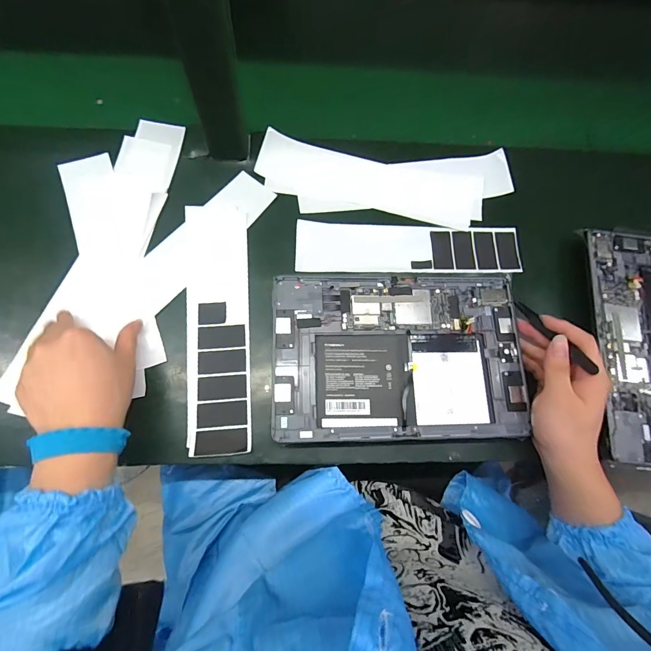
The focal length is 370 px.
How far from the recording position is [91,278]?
39.4cm

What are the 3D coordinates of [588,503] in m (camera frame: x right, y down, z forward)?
(0.234, 0.158, 0.326)

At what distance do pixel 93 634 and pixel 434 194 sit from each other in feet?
1.722

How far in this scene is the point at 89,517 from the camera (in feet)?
0.878

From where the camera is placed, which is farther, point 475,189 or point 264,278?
point 475,189

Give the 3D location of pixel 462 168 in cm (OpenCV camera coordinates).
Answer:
(17.4, -20.0, 46.6)

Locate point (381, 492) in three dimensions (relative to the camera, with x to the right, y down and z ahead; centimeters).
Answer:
(5.8, 17.2, 37.6)

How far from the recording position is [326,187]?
0.447 meters

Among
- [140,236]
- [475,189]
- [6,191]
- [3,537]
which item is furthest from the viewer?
[6,191]

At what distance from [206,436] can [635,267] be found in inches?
20.15

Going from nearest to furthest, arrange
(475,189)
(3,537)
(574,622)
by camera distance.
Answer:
(574,622) < (3,537) < (475,189)

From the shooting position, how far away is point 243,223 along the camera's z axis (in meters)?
0.424

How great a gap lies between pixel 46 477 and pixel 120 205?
11.54 inches

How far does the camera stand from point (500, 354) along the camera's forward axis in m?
0.384

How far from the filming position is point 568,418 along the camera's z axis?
0.325 metres

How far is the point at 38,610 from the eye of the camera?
24.7 centimetres

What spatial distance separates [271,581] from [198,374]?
7.84 inches

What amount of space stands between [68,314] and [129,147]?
8.46 inches

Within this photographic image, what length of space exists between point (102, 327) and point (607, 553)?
0.511 meters

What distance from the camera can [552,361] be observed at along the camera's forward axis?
345 mm

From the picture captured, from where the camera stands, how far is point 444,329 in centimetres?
38.5

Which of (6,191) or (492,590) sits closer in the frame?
(492,590)
